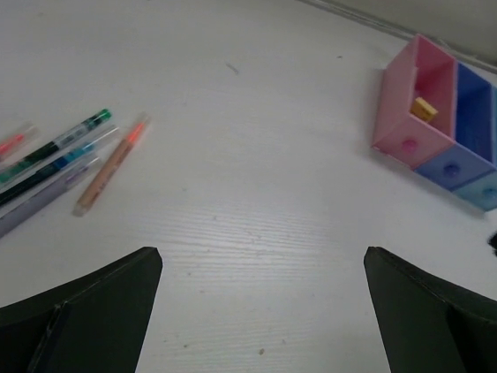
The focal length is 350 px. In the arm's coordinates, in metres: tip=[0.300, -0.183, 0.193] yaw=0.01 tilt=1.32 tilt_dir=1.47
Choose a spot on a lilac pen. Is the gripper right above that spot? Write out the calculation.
Lilac pen: pixel (70, 179)
Where the gripper would land: (187, 310)
Error right in the picture ≈ -0.113 m
Error up in the picture ≈ 0.104 m
Picture right, in the arm's axes = (cos(yaw), sin(yaw)) = (cos(0.01), sin(0.01)) = (1.000, 0.010)
Picture up, in the arm's axes = (-sin(yaw), cos(yaw)) = (-0.010, 1.000)
Move = error right × picture right + error up × picture up = -0.113 × (1.000, 0.010) + 0.104 × (-0.010, 1.000) = (-0.114, 0.103) m
Target = tip + move = (0.300, -0.183) + (-0.114, 0.103) = (0.186, -0.080) m
Length of the move = √((-0.114)² + 0.103²) = 0.154 m
Lined up (within 0.02 m)? 0.154 ≥ 0.02, so no
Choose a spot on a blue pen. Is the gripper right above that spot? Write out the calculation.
Blue pen: pixel (99, 140)
Where the gripper would land: (187, 310)
Error right in the picture ≈ -0.098 m
Error up in the picture ≈ 0.150 m
Picture right, in the arm's axes = (cos(yaw), sin(yaw)) = (cos(0.01), sin(0.01)) = (1.000, 0.010)
Picture up, in the arm's axes = (-sin(yaw), cos(yaw)) = (-0.010, 1.000)
Move = error right × picture right + error up × picture up = -0.098 × (1.000, 0.010) + 0.150 × (-0.010, 1.000) = (-0.100, 0.149) m
Target = tip + move = (0.300, -0.183) + (-0.100, 0.149) = (0.200, -0.034) m
Length of the move = √((-0.100)² + 0.149²) = 0.179 m
Lined up (within 0.02 m)? 0.179 ≥ 0.02, so no
